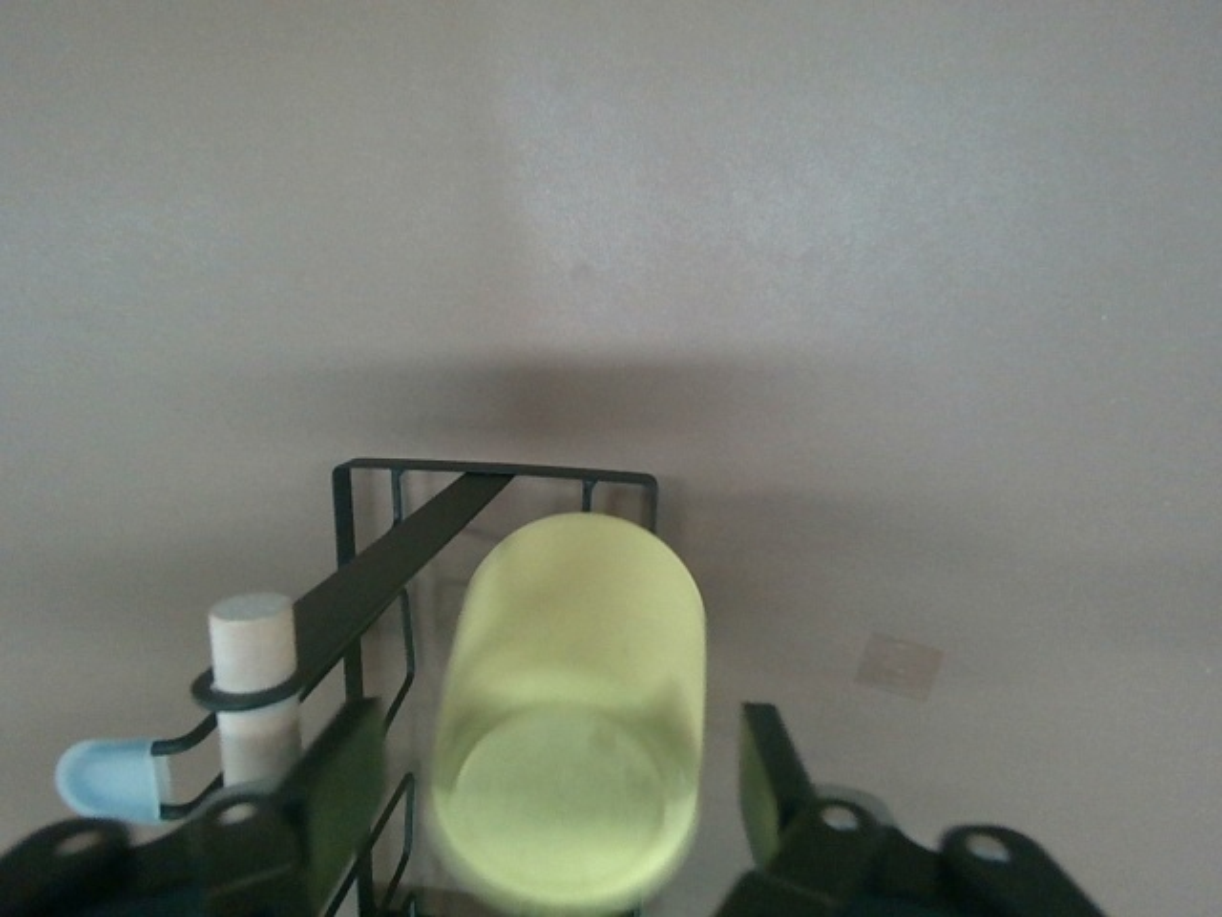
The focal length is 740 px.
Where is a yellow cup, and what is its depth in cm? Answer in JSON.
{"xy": [569, 726], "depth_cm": 15.6}
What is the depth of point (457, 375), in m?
0.292
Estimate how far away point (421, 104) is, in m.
0.272
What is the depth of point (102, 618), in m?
0.335
